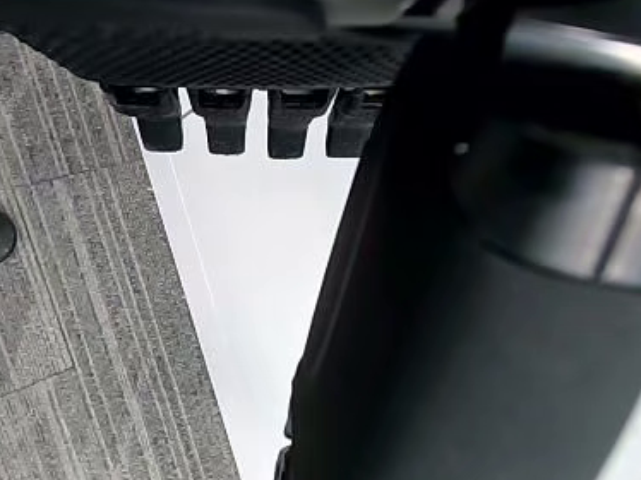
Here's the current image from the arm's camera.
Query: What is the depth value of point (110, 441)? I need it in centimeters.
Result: 56.8 centimeters
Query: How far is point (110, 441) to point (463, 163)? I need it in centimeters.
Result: 63.1 centimeters
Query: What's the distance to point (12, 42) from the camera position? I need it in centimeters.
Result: 52.2 centimeters
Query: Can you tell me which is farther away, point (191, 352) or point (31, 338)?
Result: point (191, 352)
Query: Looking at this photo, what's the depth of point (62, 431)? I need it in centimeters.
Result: 54.0 centimeters
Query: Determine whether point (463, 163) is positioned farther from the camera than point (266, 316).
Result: nope
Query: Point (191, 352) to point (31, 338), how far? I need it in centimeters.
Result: 18.5 centimeters
